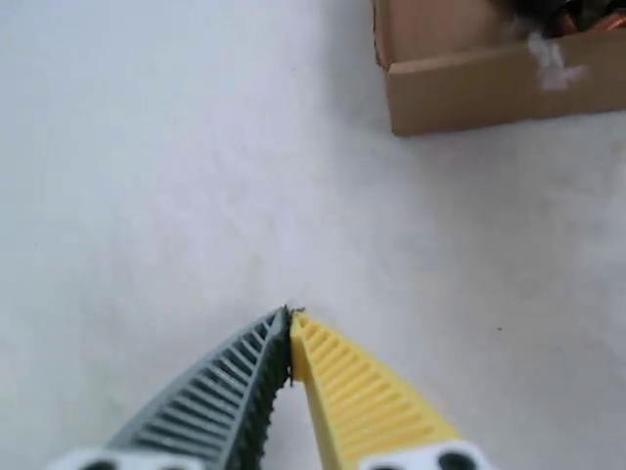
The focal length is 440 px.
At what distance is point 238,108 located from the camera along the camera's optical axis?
0.747 ft

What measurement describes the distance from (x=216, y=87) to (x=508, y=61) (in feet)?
0.482

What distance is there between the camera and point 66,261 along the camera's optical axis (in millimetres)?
215

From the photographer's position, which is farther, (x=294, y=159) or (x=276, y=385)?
(x=294, y=159)

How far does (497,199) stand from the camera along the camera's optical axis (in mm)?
178

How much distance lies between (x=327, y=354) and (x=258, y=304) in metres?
0.078

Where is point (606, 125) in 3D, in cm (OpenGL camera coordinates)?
(11.8, 4.5, -17.9)

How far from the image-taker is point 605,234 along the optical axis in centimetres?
16.3

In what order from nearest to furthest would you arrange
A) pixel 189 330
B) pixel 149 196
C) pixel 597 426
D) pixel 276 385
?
pixel 276 385, pixel 597 426, pixel 189 330, pixel 149 196

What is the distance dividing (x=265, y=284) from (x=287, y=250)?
1.7cm

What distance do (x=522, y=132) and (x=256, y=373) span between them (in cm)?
15.2

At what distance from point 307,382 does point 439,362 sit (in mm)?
68

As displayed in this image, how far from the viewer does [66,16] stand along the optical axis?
29.3 centimetres

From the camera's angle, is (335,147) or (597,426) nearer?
(597,426)

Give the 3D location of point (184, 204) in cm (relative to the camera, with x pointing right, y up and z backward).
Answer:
(-6.2, 1.5, -21.2)

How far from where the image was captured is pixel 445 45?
210 millimetres

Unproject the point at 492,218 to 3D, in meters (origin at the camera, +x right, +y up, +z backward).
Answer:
(0.071, 0.007, -0.175)

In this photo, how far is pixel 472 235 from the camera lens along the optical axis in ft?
0.571

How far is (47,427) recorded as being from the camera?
184mm

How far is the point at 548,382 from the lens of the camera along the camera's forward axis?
0.149m

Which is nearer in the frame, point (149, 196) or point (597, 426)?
point (597, 426)

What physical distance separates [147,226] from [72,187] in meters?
0.055

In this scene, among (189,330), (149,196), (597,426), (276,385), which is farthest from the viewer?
(149,196)
